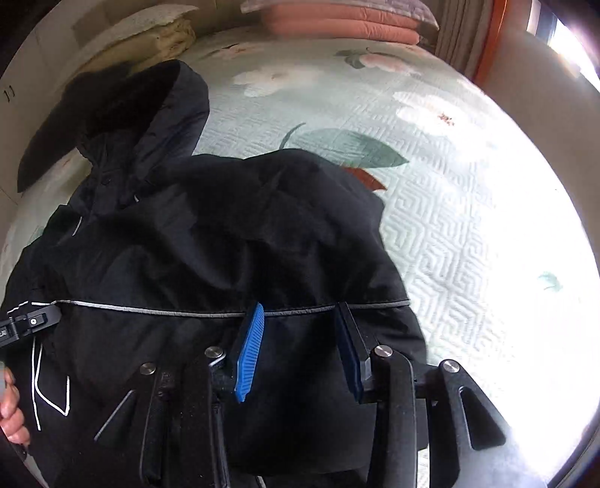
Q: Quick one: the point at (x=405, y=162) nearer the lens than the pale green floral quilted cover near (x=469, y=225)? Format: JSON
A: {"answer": false}
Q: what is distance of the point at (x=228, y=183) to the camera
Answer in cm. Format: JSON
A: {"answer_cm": 16.5}
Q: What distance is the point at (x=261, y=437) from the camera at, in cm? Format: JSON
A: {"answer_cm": 9.9}
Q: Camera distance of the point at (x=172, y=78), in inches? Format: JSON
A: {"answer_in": 8.1}
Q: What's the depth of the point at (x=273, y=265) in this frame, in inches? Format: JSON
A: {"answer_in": 5.3}
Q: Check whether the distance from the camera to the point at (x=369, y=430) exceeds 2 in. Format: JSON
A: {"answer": true}
